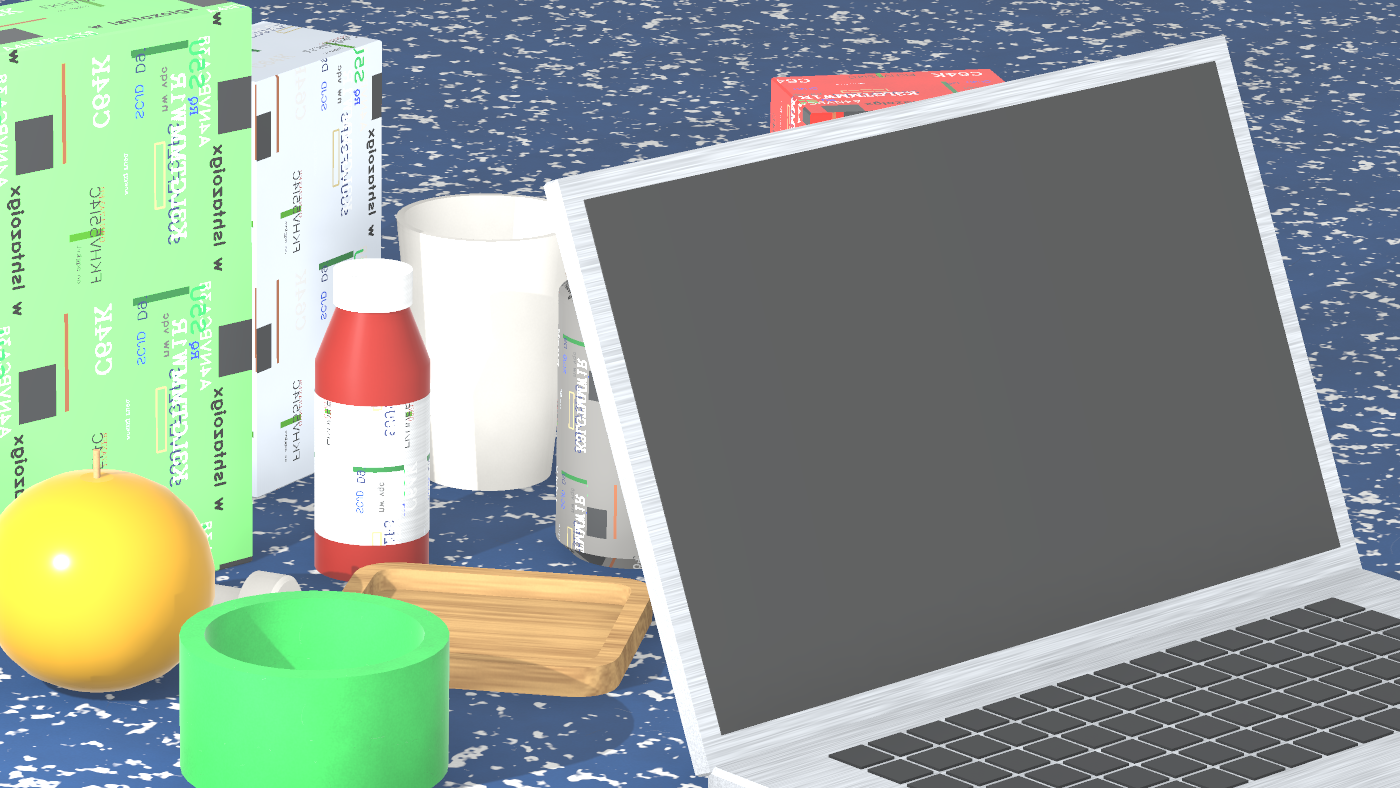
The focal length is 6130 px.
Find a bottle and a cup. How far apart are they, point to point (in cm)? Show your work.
Bottle: pixel (371, 424), depth: about 229.9 cm
Cup: pixel (487, 334), depth: about 240.4 cm
Offset in the image plane: about 5.3 cm
Depth offset = 240.4 - 229.9 = 10.5 cm
Total distance = sqrt(offset in the image plane^2 + depth offset^2) = sqrt(5.3^2 + 10.5^2) = 11.8 cm
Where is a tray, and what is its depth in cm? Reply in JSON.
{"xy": [523, 624], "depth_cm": 226.6}
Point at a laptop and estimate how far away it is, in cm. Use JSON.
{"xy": [985, 447], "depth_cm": 220.6}
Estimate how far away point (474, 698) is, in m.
2.20
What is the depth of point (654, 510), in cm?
210.1
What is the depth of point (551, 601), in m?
2.29
